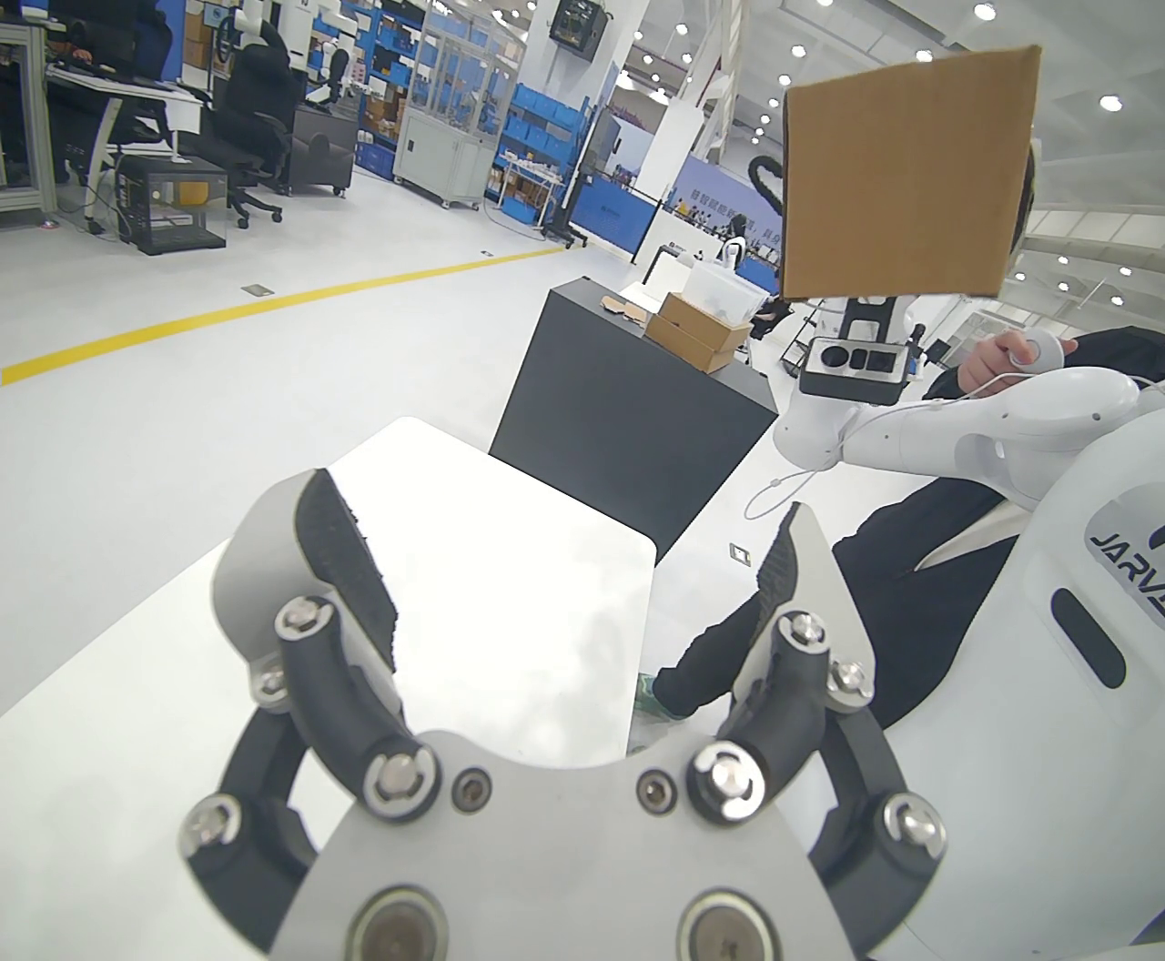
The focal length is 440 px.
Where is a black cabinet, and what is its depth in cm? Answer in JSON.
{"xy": [628, 400], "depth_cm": 127.5}
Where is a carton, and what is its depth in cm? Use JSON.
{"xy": [912, 175], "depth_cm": 14.3}
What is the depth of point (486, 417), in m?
2.222
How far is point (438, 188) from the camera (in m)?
4.891
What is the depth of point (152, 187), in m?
1.958
